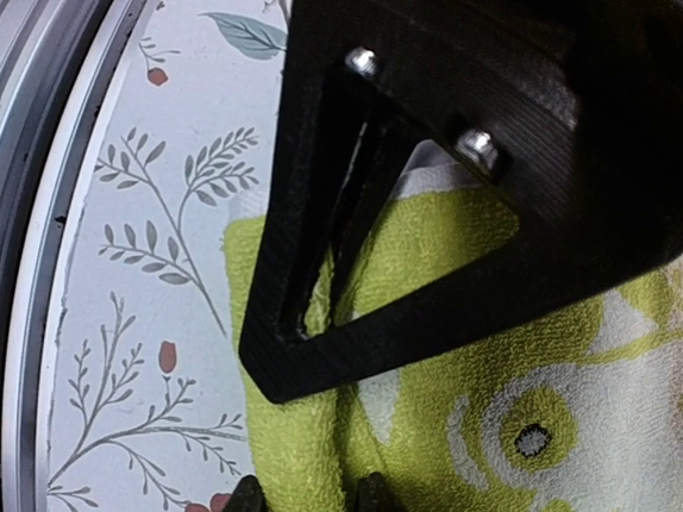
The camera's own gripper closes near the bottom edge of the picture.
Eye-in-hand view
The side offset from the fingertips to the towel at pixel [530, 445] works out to 5.6 centimetres right.
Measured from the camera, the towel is 8.7 centimetres away.
